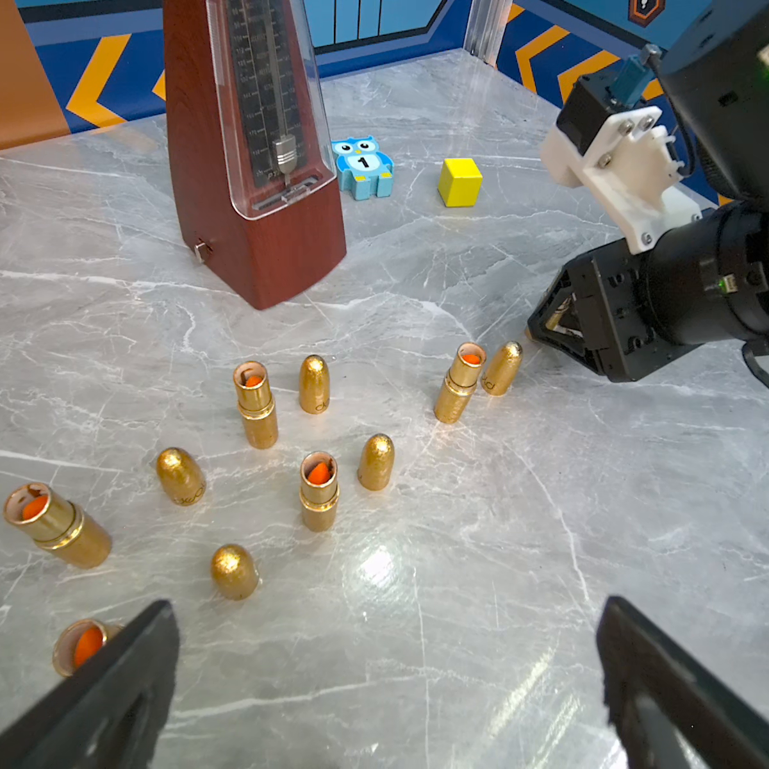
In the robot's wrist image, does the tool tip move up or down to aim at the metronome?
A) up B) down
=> A
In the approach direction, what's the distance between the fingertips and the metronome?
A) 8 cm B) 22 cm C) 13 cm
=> B
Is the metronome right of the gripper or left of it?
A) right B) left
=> B
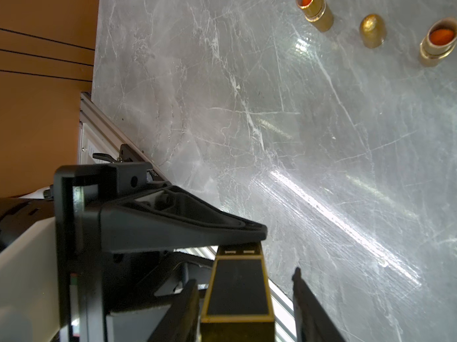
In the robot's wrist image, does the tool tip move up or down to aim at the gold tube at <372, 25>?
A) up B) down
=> A
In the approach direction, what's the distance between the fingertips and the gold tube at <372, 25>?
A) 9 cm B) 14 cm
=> B
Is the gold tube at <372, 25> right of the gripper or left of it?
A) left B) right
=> B
